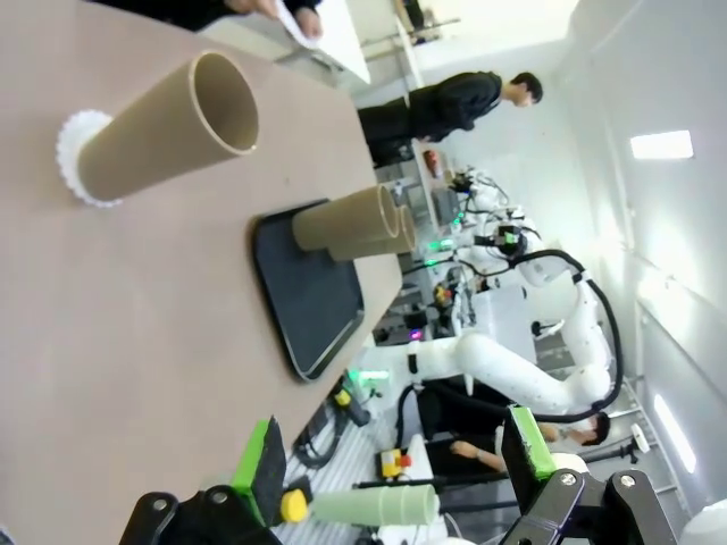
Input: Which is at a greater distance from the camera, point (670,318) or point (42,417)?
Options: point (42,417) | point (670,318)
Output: point (670,318)
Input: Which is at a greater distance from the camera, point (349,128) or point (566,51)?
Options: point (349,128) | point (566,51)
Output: point (566,51)
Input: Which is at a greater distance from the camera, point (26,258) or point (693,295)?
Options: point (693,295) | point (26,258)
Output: point (693,295)
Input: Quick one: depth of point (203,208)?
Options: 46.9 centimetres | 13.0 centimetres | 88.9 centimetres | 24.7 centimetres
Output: 46.9 centimetres
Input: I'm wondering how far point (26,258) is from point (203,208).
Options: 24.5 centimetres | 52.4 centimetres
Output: 24.5 centimetres
